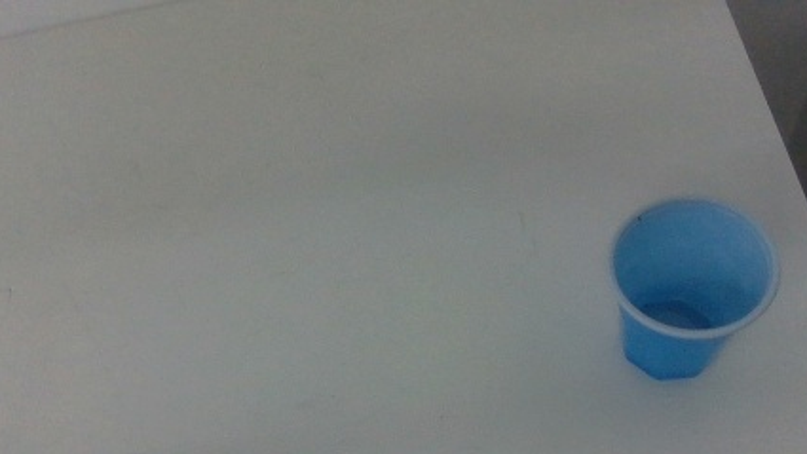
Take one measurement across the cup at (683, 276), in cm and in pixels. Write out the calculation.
Real size ≈ 7.4 cm
Endpoints: (624, 337), (744, 216)
Size in the image = √((744 − 624)² + (337 − 216)²) = 170 px
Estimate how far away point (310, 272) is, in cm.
48.7
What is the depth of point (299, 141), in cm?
53.1
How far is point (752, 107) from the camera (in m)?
0.497
